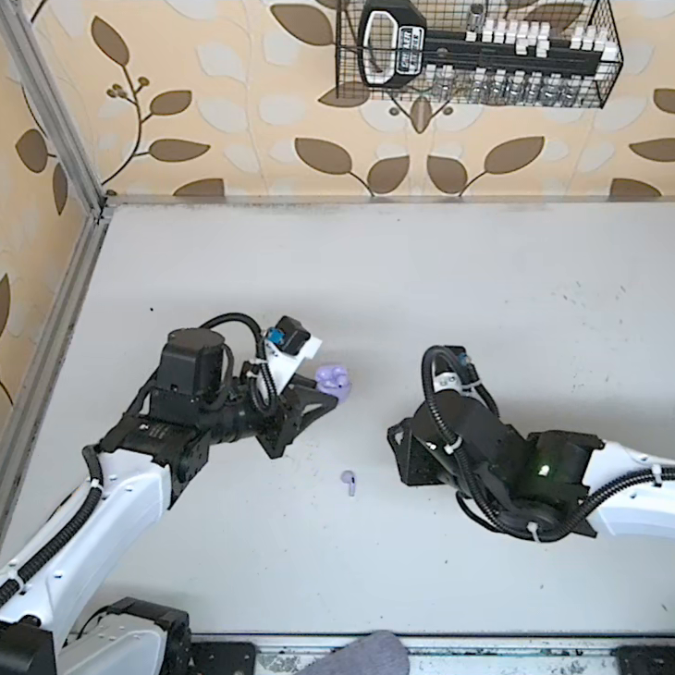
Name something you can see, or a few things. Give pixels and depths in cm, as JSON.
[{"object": "purple round charging case", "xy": [333, 378], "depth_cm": 82.0}, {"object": "grey felt glasses case", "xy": [368, 671], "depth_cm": 72.9}, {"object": "black socket holder rail", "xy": [523, 62], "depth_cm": 84.0}]
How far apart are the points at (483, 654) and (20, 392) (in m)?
0.761
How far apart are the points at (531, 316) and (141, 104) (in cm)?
71.4
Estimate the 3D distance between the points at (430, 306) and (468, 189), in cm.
27.4
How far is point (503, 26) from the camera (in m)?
0.824
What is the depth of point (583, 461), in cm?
57.1
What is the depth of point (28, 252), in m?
1.063
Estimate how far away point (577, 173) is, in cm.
121.7
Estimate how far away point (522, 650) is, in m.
0.781
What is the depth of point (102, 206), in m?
1.262
